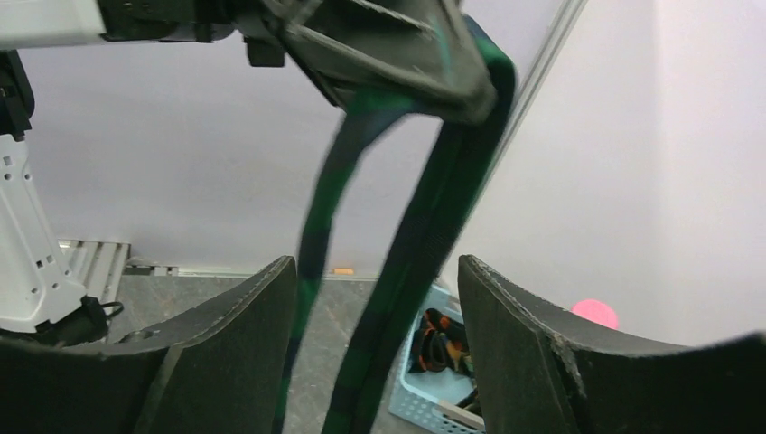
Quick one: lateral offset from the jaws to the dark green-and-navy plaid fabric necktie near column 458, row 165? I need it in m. right 0.030
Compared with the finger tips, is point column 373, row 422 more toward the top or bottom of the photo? bottom
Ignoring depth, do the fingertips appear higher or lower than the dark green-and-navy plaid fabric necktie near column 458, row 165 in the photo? lower
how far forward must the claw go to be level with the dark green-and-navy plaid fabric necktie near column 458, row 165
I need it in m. 0.023
